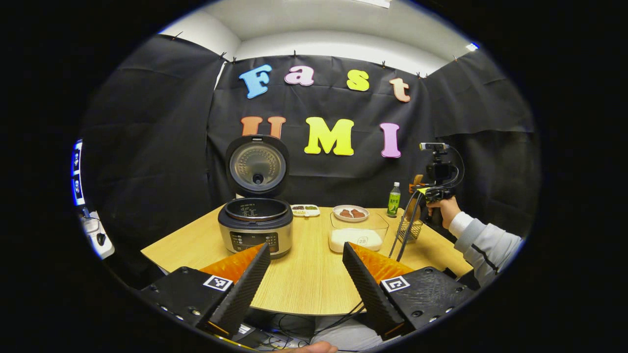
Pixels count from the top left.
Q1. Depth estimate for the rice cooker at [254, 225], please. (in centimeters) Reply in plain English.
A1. In camera coordinates, the rice cooker at [254, 225] has a depth of 34.0 cm.

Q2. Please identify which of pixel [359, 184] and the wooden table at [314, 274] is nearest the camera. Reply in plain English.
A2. Of pixel [359, 184] and the wooden table at [314, 274], nearest the camera position is the wooden table at [314, 274].

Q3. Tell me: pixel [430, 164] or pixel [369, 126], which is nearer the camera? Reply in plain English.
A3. Between pixel [430, 164] and pixel [369, 126], the one closer to the camera is pixel [430, 164].

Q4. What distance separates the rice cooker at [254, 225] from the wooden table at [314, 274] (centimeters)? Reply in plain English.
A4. The 3D distance between the rice cooker at [254, 225] and the wooden table at [314, 274] comes to 20.7 cm.

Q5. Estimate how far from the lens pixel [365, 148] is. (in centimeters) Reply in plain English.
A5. Along the camera's viewing axis, pixel [365, 148] is 102.8 cm out.

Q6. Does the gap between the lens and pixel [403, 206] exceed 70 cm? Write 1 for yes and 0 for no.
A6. 1

